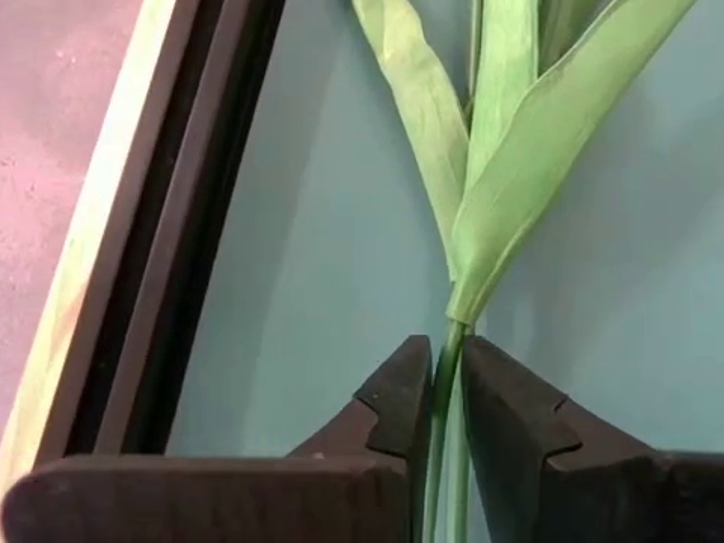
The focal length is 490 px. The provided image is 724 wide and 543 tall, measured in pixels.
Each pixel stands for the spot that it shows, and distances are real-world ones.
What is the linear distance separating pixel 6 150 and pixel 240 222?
1.33 m

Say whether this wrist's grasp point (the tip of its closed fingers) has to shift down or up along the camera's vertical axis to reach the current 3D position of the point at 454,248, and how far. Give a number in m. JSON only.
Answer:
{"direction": "up", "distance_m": 0.025}

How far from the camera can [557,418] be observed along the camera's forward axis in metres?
0.07

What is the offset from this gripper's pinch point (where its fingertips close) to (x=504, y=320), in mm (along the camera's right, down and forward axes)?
(16, -7, 14)

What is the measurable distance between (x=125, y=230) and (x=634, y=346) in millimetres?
130

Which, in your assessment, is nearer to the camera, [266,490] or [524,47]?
[266,490]

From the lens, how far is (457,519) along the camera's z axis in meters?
0.11

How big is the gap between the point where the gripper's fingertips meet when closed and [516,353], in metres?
0.02

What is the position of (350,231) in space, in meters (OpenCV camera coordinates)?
(-0.003, -0.011, 0.130)

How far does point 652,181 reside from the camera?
0.12m

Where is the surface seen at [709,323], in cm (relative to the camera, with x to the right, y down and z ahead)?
(8.7, 1.3, 11.4)

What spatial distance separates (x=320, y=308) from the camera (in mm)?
128

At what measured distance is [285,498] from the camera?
0.04 meters

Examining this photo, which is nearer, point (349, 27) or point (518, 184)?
point (518, 184)

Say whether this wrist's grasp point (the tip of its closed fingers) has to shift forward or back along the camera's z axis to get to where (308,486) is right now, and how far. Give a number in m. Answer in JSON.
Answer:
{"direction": "back", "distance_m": 0.073}

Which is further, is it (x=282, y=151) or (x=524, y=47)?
(x=282, y=151)

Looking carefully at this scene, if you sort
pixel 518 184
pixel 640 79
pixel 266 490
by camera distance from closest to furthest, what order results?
pixel 266 490 → pixel 518 184 → pixel 640 79

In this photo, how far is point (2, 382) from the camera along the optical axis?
1.10m

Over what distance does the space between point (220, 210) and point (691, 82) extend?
132 mm

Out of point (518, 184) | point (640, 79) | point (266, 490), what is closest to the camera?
point (266, 490)

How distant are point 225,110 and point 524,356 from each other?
0.335 ft

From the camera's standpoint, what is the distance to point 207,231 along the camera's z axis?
0.14 metres

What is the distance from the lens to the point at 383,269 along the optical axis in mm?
127

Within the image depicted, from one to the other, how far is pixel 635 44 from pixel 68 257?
0.474ft

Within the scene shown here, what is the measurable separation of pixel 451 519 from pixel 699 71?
132mm

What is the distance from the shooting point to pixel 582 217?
4.84 inches

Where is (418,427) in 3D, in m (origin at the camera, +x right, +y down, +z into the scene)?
(0.008, 0.021, 0.064)
